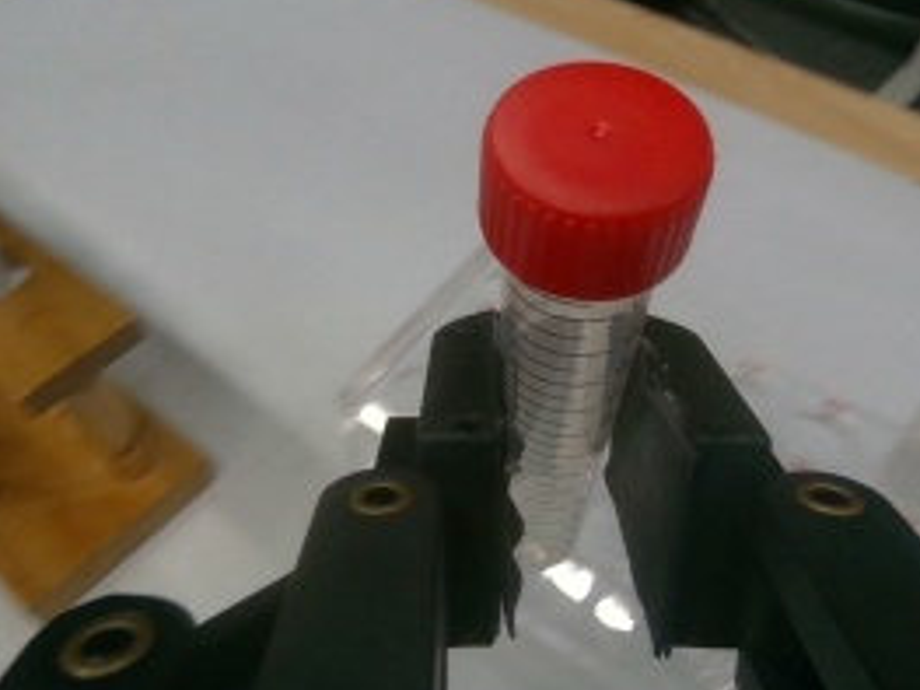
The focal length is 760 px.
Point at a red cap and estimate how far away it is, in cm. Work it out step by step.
Pixel: (596, 145)
Edges: (589, 299), (603, 65)
Span in the image = √((603 - 589)² + (299 - 65)²) = 234 px
True span ≈ 2.1 cm
Distance = focal length · true span / span in the image = 760 · 2.1 / 234 = 6.8 cm
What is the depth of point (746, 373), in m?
0.215
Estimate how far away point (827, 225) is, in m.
0.360
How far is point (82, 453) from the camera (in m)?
0.254
